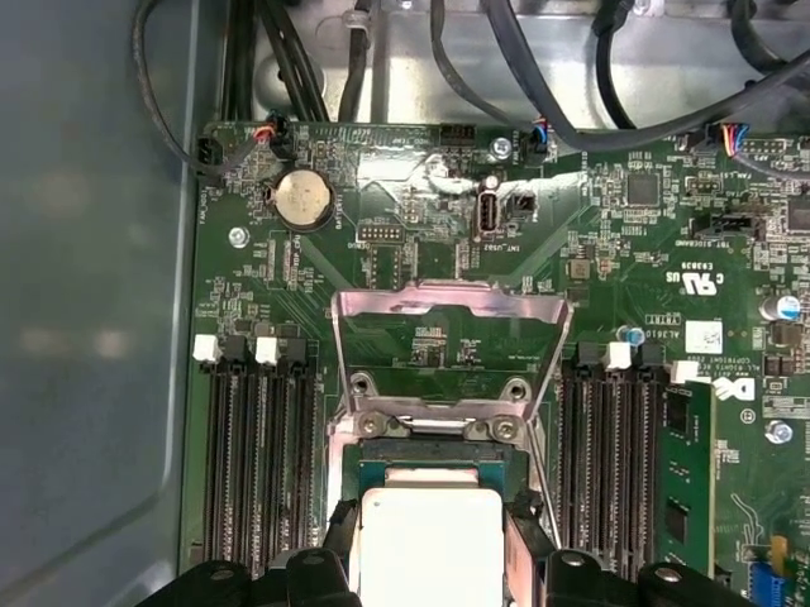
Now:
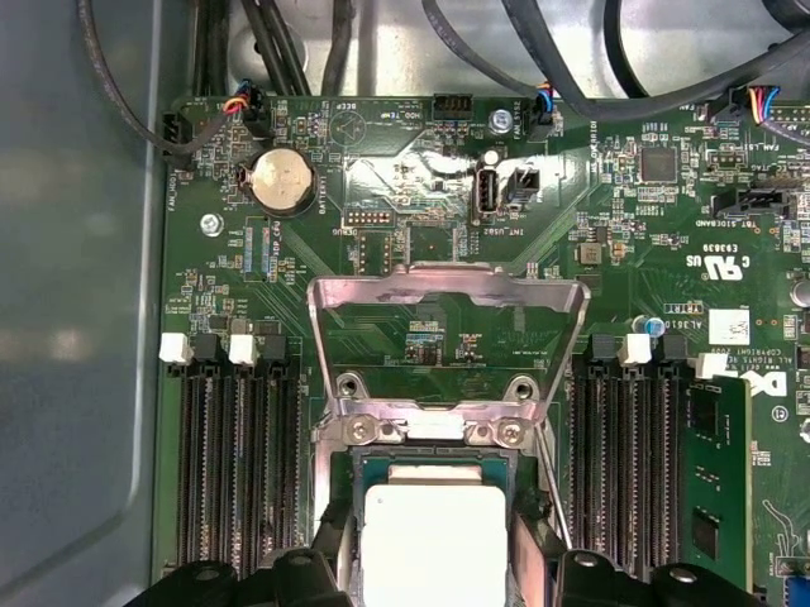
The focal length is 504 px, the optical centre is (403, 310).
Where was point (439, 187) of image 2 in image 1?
[444, 207]
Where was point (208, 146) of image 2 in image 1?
[235, 165]
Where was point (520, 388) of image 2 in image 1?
[514, 389]
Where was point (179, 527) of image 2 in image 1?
[205, 510]
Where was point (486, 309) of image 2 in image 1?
[484, 318]
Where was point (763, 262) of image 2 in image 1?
[735, 279]
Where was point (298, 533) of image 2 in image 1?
[312, 516]
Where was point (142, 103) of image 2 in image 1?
[178, 127]
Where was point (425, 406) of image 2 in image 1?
[429, 404]
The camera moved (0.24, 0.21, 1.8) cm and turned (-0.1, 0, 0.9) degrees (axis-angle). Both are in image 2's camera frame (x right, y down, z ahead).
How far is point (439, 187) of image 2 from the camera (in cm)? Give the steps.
In image 1: (444, 207)
Lens distortion: small
Corrected for the turn = (444, 207) rotated by (0.1, 0, -0.9) degrees = (442, 205)
Shift in y = 205 - 187 = 18 px
Pixels from centre = 205 - 310 = -105 px
Depth = (focal length · move down - pixels from centre · move ahead) / shift = (504 · 0.21 - (-105) · 1.8) / 18 = (105.84 - (-189)) / 18 = 294.84 / 18 = 16.4 cm
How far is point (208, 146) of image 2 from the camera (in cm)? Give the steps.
In image 1: (235, 165)
Lens distortion: small
Corrected for the turn = (235, 165) rotated by (0.1, 0, -0.9) degrees = (233, 167)
Shift in x = 233 - 208 = 25 px
Pixels from centre = 233 - 403 = -170 px
Depth = (focal length · move right - pixels from centre · move ahead) / shift = (504 · 0.24 - (-170) · 1.8) / 25 = (120.96 - (-306)) / 25 = 426.96 / 25 = 17.1 cm
